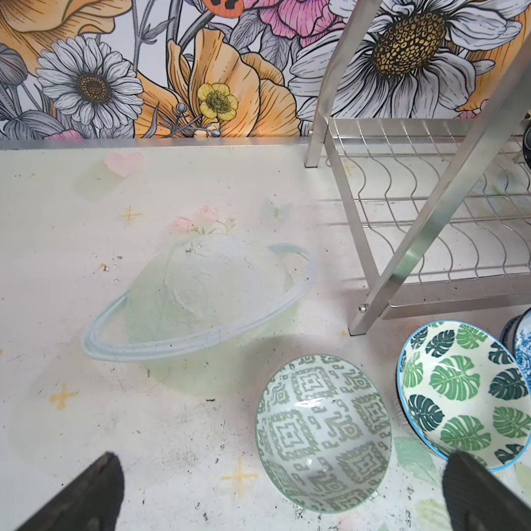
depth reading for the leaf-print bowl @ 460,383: 0.344m
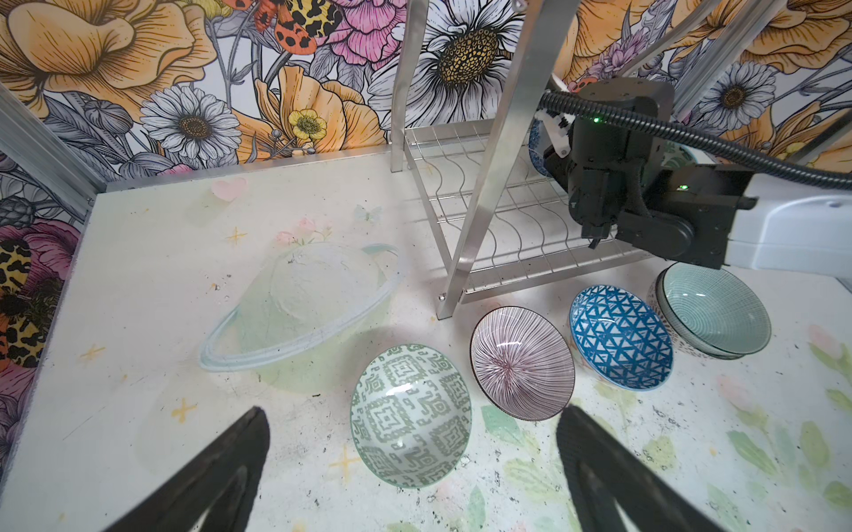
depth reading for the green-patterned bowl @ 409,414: 0.331m
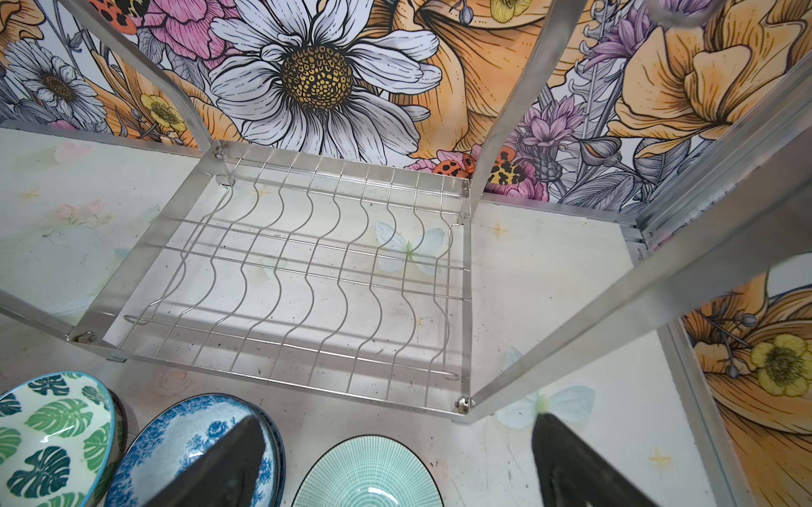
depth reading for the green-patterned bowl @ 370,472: 0.232m
